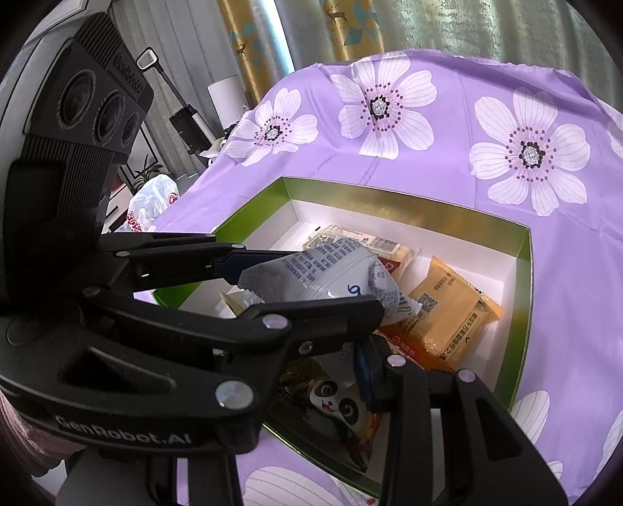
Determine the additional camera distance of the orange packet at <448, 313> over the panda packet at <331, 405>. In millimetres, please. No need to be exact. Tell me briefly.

The gap is 34 millimeters.

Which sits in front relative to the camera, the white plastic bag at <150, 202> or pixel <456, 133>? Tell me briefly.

Pixel <456, 133> is nearer.

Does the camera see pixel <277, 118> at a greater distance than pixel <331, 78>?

Yes

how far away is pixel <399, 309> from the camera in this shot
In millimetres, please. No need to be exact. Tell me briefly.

Estimated at 115 millimeters.

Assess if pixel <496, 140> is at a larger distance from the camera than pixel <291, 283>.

Yes

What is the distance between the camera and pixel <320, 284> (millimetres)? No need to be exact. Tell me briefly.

Approximately 101 millimeters.

